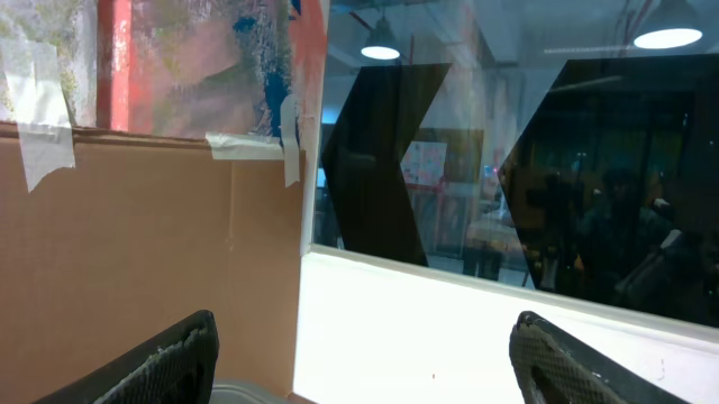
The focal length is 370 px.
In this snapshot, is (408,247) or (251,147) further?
(408,247)

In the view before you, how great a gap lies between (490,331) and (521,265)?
14.0 cm

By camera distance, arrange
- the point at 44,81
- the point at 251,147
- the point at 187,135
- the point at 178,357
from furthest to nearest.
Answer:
the point at 251,147 > the point at 187,135 > the point at 44,81 > the point at 178,357

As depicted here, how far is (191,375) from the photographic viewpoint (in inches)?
3.41

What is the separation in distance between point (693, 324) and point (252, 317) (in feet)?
2.545

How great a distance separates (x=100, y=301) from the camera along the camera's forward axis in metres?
0.486

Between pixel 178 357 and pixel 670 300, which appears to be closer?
pixel 178 357

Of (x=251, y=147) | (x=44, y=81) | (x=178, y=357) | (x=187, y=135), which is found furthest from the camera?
(x=251, y=147)

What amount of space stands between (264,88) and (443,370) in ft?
2.192

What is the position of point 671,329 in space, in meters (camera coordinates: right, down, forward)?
(0.502, 0.207, 0.585)

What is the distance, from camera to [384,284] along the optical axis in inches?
31.25

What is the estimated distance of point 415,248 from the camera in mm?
791

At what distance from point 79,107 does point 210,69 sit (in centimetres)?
21.0

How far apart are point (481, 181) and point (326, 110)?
15.75 inches

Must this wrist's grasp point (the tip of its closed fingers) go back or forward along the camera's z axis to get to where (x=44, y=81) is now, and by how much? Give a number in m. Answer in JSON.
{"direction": "forward", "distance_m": 0.319}

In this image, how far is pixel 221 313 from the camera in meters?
0.678

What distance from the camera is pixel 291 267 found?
0.847 meters

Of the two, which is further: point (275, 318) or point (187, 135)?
point (275, 318)

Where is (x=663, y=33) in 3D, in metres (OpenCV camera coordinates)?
(0.476, -0.267, 0.570)

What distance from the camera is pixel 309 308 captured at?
0.887 metres

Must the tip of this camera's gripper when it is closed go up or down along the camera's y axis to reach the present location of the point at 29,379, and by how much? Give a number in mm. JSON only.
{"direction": "down", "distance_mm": 177}

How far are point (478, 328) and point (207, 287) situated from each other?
51.0 cm

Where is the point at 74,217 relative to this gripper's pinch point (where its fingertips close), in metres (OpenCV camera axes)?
(-0.355, -0.015, 0.352)

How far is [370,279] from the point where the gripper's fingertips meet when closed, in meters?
0.728

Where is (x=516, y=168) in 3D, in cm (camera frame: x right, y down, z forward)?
(29.0, -6.2, 68.3)

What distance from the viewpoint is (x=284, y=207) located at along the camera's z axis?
2.605ft

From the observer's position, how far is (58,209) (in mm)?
432
